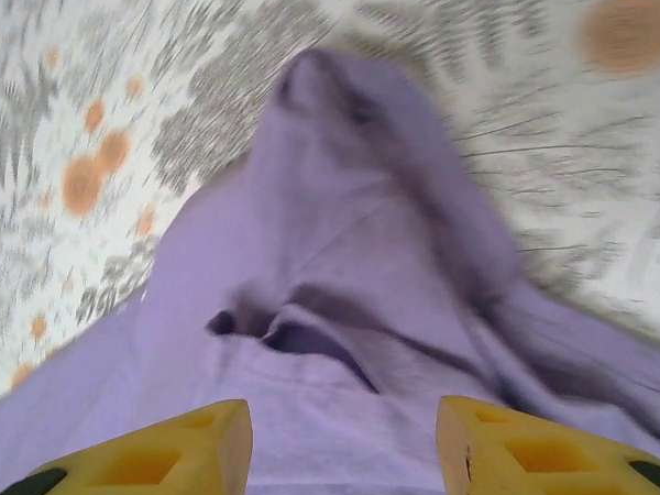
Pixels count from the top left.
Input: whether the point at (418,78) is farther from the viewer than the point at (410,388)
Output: Yes.
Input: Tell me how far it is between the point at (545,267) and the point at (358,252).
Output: 3.4 inches.
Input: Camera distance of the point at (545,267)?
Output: 7.8 inches.
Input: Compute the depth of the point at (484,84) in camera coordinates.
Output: 8.5 inches.
